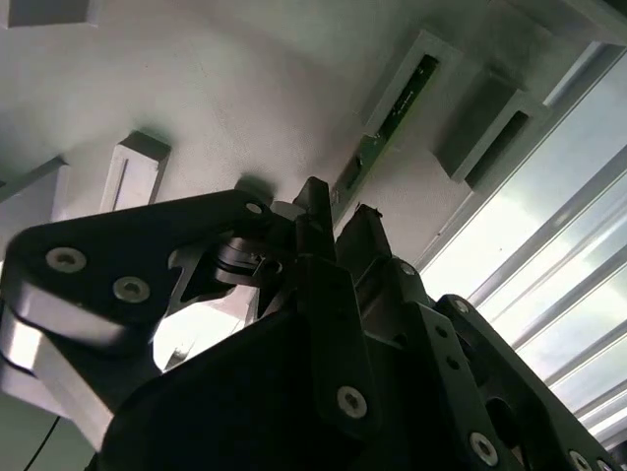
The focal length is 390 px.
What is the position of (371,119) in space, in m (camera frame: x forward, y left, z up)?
(0.130, -0.019, 0.039)

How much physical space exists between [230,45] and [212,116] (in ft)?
0.089

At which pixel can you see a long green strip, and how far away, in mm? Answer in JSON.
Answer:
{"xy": [392, 112], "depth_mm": 134}

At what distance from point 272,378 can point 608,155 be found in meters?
0.168

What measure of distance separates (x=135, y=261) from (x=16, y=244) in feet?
0.066

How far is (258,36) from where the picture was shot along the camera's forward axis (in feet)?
0.445

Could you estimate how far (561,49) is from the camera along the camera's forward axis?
13.5cm

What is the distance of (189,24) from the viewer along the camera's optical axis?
0.441 ft

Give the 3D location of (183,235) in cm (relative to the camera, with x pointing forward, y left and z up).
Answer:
(9.1, 3.0, 0.0)

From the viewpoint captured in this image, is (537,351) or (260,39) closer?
(260,39)

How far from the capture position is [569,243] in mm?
183

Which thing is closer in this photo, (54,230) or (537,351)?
(54,230)

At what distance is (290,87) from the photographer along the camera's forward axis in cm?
14.4

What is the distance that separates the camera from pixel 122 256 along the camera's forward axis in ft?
0.255

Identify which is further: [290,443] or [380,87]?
[380,87]

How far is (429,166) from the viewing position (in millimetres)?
158

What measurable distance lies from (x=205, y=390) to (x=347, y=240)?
3.71 inches

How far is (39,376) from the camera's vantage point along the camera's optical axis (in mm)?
71
